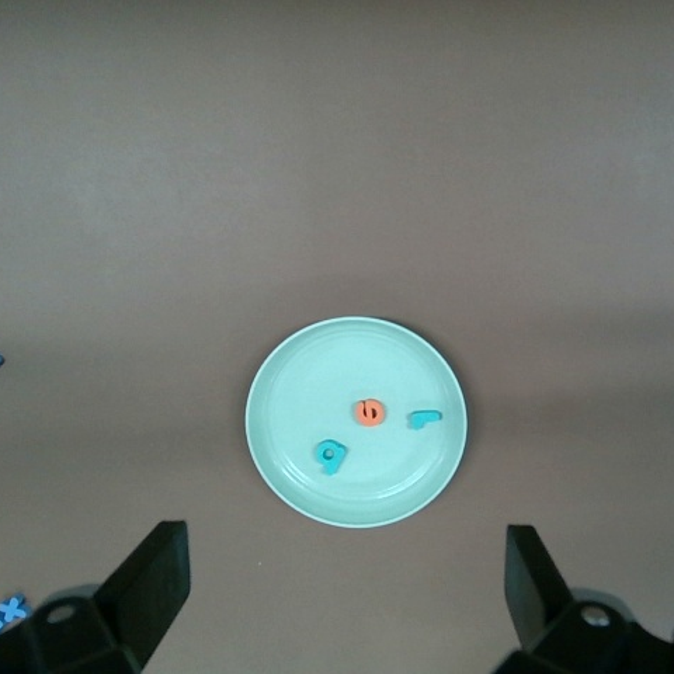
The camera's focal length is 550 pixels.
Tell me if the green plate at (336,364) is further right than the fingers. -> Nope.
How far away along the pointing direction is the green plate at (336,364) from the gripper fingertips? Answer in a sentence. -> The axial distance from the jaws to the green plate at (336,364) is 33.3 cm.
